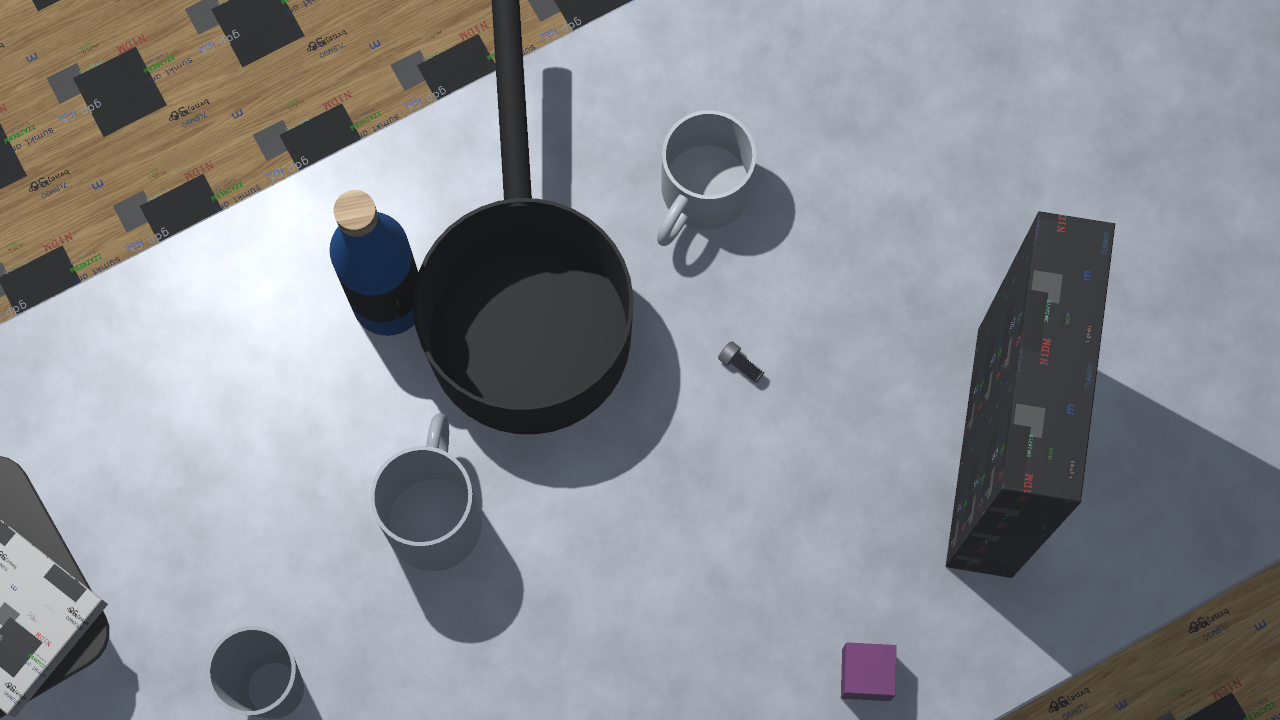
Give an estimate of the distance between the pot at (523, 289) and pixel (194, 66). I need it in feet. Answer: 2.8
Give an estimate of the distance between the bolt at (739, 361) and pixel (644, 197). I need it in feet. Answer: 0.5
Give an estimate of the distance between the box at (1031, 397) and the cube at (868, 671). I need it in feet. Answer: 1.0
